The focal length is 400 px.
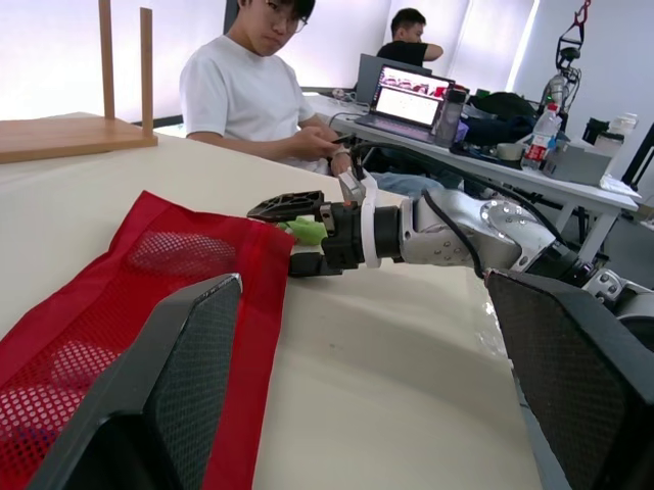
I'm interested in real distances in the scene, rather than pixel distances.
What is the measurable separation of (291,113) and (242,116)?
0.17 m

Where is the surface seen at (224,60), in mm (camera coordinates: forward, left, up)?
(958, 250, 454)

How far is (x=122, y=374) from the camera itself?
61mm

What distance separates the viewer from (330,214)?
356 mm

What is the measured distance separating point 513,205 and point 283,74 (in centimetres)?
93.7

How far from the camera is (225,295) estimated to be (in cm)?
9.3

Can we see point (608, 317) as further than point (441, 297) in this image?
No

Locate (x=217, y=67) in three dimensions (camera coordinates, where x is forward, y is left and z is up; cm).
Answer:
(94.5, 26.4, 43.1)

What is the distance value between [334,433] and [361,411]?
2.7 centimetres

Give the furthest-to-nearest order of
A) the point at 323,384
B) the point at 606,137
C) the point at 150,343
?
the point at 606,137, the point at 323,384, the point at 150,343

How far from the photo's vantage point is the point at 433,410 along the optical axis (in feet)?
0.93

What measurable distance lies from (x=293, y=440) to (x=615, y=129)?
5.344 ft

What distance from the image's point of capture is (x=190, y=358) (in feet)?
0.23

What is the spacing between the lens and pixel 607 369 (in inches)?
2.39

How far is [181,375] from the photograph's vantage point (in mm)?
66

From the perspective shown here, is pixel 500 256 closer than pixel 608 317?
No

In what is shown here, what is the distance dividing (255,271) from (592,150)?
1.39 meters

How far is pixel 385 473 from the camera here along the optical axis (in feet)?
0.76

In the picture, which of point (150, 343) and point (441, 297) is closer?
point (150, 343)

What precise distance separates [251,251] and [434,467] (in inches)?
8.91

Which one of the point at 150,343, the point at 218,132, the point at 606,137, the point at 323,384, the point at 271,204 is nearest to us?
the point at 150,343

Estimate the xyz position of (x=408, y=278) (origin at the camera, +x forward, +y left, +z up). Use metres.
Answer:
(0.435, -0.086, -0.031)

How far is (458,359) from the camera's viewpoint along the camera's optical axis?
0.34 metres
